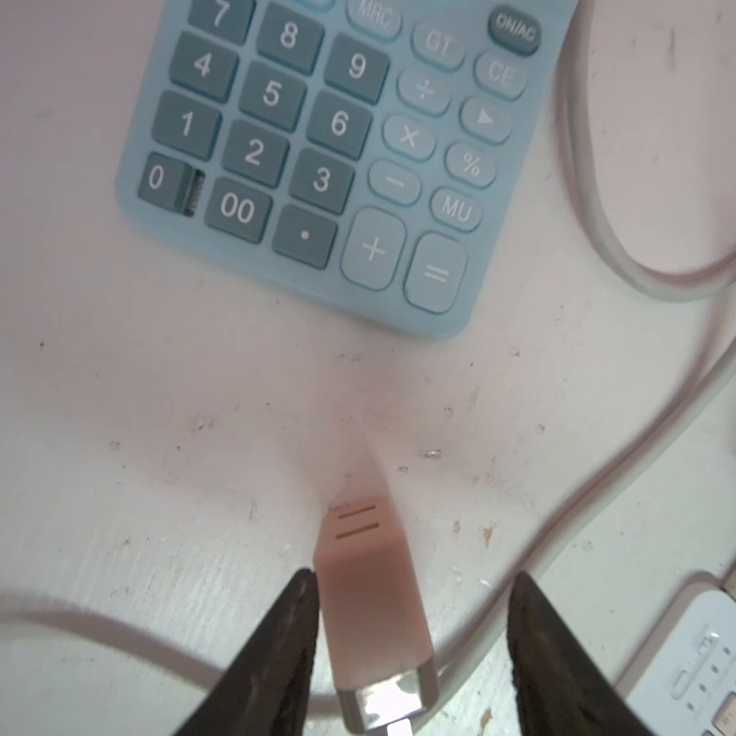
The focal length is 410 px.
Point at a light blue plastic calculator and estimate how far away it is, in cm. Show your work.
Location: (326, 160)
Opposite edges: (151, 56), (517, 174)
Size in pixels = sqrt((517 - 151)^2 + (174 - 56)^2) = 385 px
True size: about 11.8 cm
Depth = focal length * true size / size in pixels = 410 * 11.8 / 385 = 12.6 cm
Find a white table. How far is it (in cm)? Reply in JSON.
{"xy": [7, 414], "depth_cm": 13.0}
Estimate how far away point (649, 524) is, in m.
0.16
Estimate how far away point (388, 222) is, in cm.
13.1
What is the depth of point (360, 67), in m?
0.13
